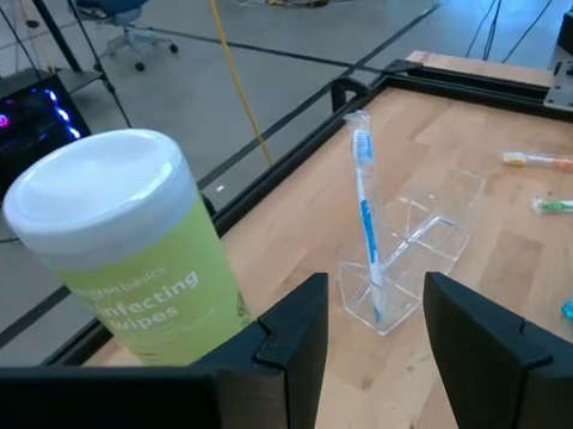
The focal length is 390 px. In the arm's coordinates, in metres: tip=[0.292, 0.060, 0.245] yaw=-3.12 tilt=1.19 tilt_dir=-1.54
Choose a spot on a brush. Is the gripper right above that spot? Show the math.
Brush: at (365, 203)
Going straight down, the gripper lands: below the image
Gap right in the image ≈ 0.009 m
Gap up in the image ≈ 0.204 m
Image right, in the arm's axes = (cos(yaw), sin(yaw)) = (cos(-3.12), sin(-3.12)) = (-1.000, -0.022)
Image up, in the arm's axes = (-sin(yaw), cos(yaw)) = (0.022, -1.000)
Move = gap right × image right + gap up × image up = 0.009 × (-1.000, -0.022) + 0.204 × (0.022, -1.000) = (-0.005, -0.204) m
New position = tip + move = (0.292, 0.060) + (-0.005, -0.204) = (0.287, -0.144) m
Distance to move = √((-0.005)² + (-0.204)²) = 0.204 m
Lined up (within 0.02 m)? 0.204 ≥ 0.02, so no
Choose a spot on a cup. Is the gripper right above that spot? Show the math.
Cup: at (419, 252)
Going straight down, the gripper lands: below the image
Gap right in the image ≈ 0.073 m
Gap up in the image ≈ 0.236 m
Image right, in the arm's axes = (cos(yaw), sin(yaw)) = (cos(-3.12), sin(-3.12)) = (-1.000, -0.022)
Image up, in the arm's axes = (-sin(yaw), cos(yaw)) = (0.022, -1.000)
Move = gap right × image right + gap up × image up = 0.073 × (-1.000, -0.022) + 0.236 × (0.022, -1.000) = (-0.068, -0.238) m
New position = tip + move = (0.292, 0.060) + (-0.068, -0.238) = (0.224, -0.178) m
Distance to move = √((-0.068)² + (-0.238)²) = 0.248 m
Lined up (within 0.02 m)? 0.248 ≥ 0.02, so no
